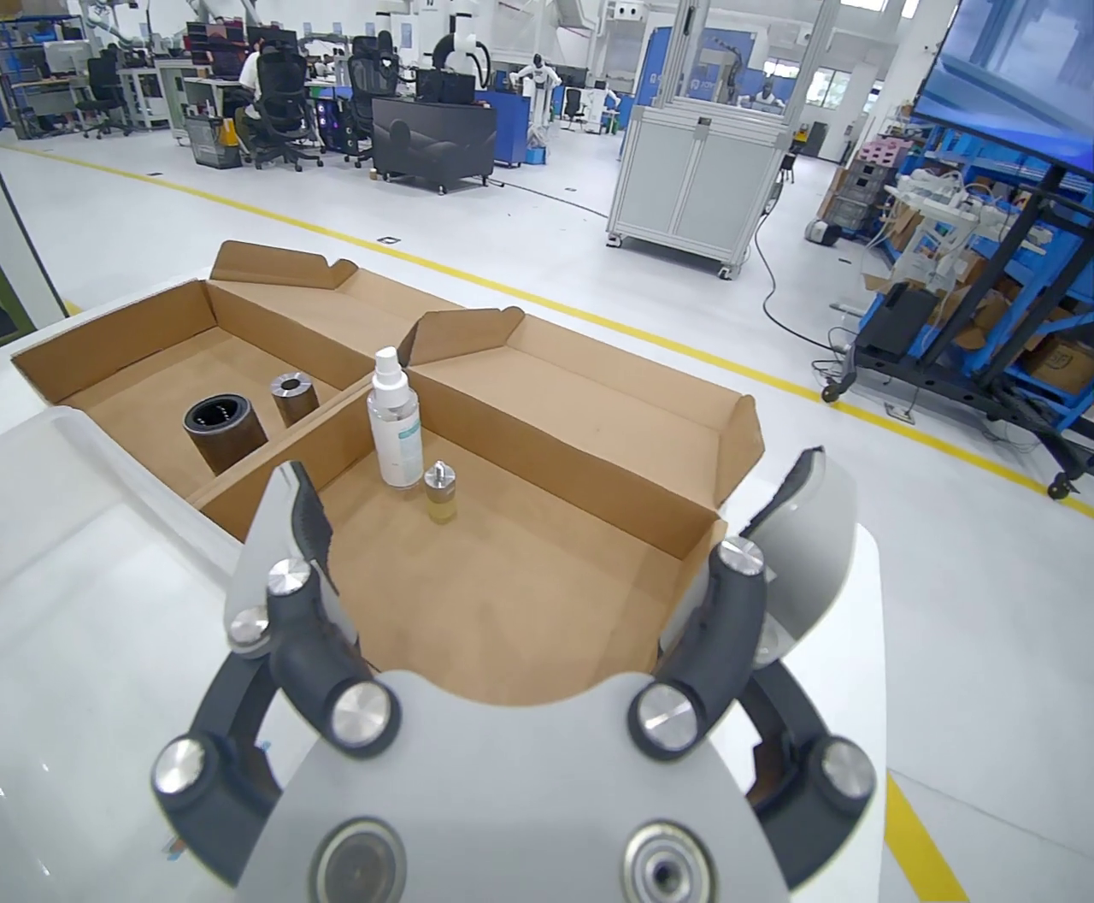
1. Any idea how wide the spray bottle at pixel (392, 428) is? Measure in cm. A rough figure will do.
4 cm wide.
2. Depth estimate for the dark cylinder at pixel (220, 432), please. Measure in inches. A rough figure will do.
Estimated at 13 in.
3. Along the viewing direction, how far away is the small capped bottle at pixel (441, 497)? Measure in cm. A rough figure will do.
Roughly 34 cm.
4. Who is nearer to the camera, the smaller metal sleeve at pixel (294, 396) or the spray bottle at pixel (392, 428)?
It looks like the spray bottle is nearer.
